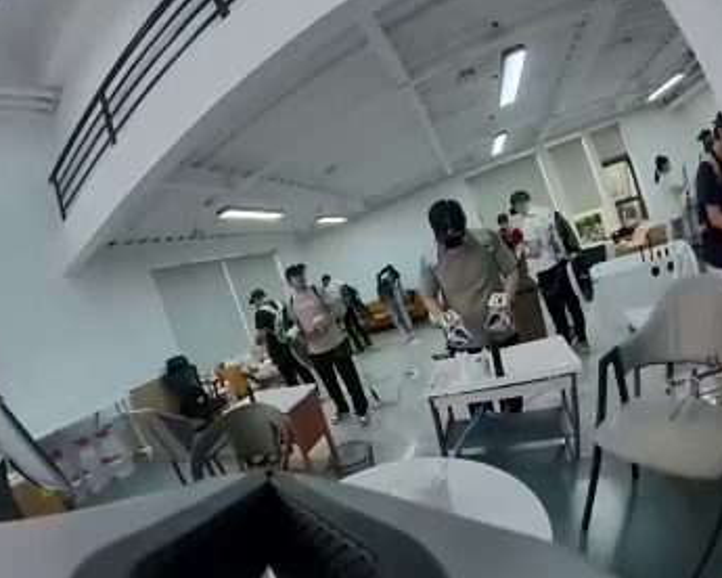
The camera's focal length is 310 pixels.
The extra depth of the surface at (390, 170) over the surface at (354, 45) is 10.2ft.
The surface at (124, 120) sits 7.1ft from the camera.
The surface at (124, 120) and the surface at (530, 93) are 15.5ft apart.
The distance from the camera to the surface at (333, 189) is 16.9ft.
